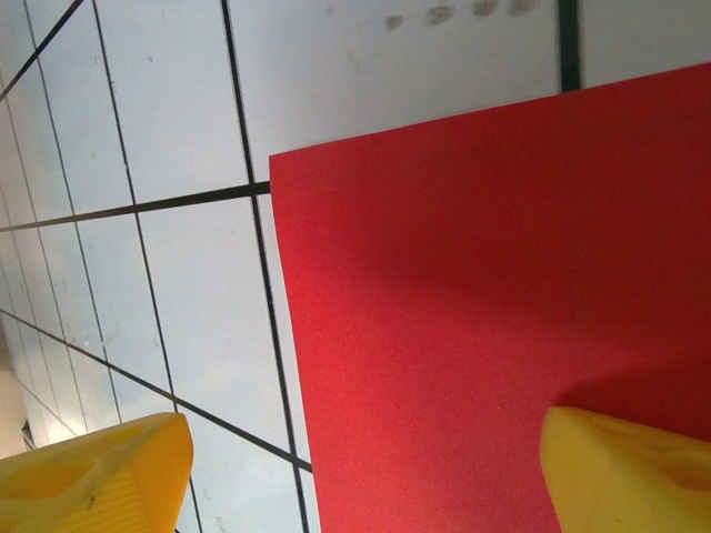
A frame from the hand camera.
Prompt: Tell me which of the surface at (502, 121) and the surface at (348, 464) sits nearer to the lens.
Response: The surface at (502, 121).

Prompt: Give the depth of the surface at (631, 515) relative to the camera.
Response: 6.4 centimetres.

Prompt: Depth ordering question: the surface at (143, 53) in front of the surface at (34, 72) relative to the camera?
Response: Yep.

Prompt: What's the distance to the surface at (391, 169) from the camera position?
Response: 10.7 centimetres.

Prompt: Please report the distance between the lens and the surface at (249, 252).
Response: 15.5 centimetres.

